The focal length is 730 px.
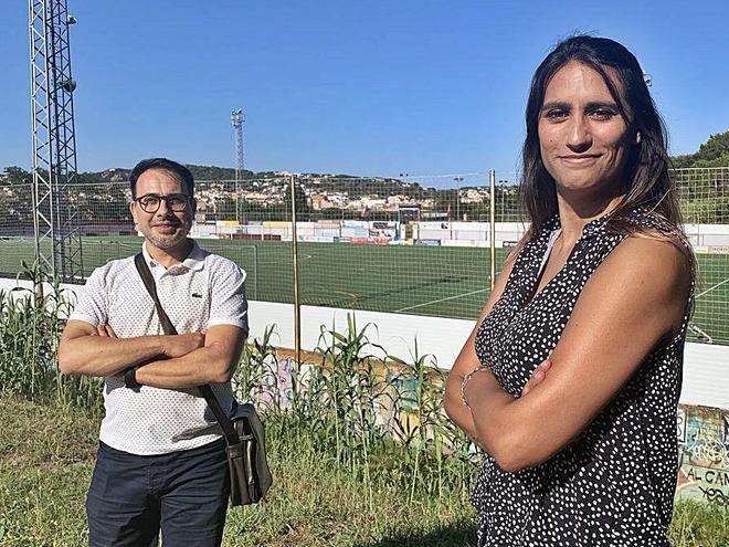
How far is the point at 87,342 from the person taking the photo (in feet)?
7.98

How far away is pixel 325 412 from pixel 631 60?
12.9 ft

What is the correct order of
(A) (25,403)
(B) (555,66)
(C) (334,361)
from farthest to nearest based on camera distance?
(A) (25,403) → (C) (334,361) → (B) (555,66)

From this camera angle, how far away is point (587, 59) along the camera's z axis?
1.36 metres

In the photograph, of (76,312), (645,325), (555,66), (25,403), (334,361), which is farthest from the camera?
(25,403)

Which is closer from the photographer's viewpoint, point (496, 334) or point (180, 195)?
point (496, 334)

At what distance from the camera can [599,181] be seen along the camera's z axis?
4.46 ft

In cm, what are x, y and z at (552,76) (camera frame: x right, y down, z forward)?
(37, -38, 141)

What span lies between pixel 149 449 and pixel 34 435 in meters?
3.36

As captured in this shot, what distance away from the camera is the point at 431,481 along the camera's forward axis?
4459 millimetres

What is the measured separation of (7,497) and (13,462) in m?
0.69

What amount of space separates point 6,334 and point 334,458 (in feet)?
11.8

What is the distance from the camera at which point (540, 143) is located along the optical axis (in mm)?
1459

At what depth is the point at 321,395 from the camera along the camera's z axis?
5042 mm

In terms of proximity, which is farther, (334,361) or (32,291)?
(32,291)

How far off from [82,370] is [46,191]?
14.0 m

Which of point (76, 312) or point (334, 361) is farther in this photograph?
point (334, 361)

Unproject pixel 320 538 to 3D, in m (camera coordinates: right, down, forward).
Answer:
(-0.22, 1.33, 3.68)

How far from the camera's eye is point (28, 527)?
380cm

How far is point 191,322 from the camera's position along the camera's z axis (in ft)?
8.43

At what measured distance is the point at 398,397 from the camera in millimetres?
4928

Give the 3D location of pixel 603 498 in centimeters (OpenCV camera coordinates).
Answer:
(42, 39, 126)

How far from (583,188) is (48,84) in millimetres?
17560
